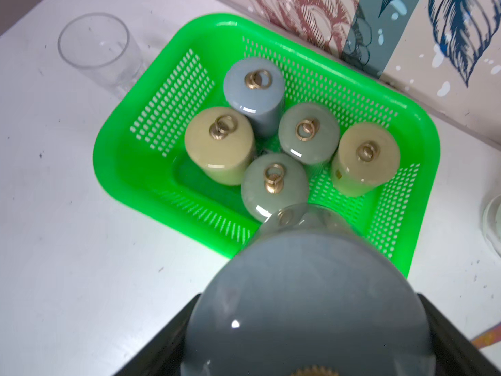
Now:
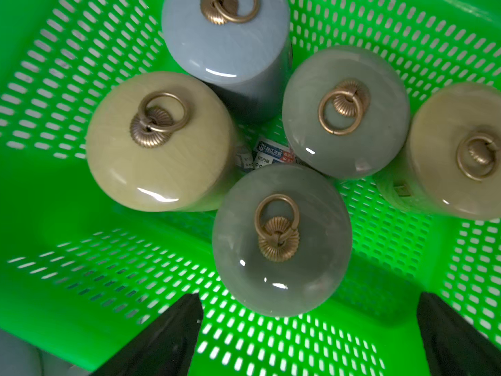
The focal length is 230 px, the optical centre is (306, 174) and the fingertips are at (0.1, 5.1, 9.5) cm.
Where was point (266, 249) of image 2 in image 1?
[268, 186]
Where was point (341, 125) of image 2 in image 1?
[305, 136]
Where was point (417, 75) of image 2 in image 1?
[350, 117]
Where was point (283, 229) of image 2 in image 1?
[276, 179]
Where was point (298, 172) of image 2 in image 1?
[284, 156]
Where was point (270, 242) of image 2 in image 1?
[270, 183]
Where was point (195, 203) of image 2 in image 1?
[233, 169]
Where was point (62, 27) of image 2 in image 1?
[170, 82]
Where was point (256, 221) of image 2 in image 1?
[264, 174]
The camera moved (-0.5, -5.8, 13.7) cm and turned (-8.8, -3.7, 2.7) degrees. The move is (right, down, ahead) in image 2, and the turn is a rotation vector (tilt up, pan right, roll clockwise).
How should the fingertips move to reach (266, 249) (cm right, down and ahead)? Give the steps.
Same point in image 1: (268, 186)
Lens distortion: small
With the camera's turn undone = (268, 186) rotated by (8.8, 3.7, -2.7) degrees = (283, 152)
Shift in y = 152 − 249 = -97 px
Pixels from centre = 152 − 174 = -22 px
Depth = (focal length × move down − pixels from centre × move ahead) / shift = (230 × (-5.8) − (-22) × 13.7) / (-97) = (-1334 − (-301.4)) / (-97) = -1032.6 / (-97) = 10.6 cm
Right of the camera ≈ -1.8 cm
Down from the camera ≈ 3.2 cm
From the fingertips = (right, down, depth) − fingertips = (-1.8, 3.2, 10.6) − (0.1, 5.1, 9.5) = (-1.9, -1.9, 1.1) cm
Between the fingers? no
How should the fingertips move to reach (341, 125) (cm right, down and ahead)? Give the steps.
Same point in image 1: (305, 136)
Lens distortion: small, but non-square pixels can throw off triangulation
Depth by eye ≈ 12.4 cm
Right of the camera = (x − centre x) × depth / focal length = (341 − 306) × 12.4 / 230 = 1.9 cm
Down from the camera = (y − centre y) × depth / focal length = (125 − 174) × 12.4 / 230 = -2.6 cm
From the fingertips = (right, down, depth) − fingertips = (1.9, -2.6, 12.4) − (0.1, 5.1, 9.5) = (1.8, -7.7, 2.9) cm
Between the fingers? no
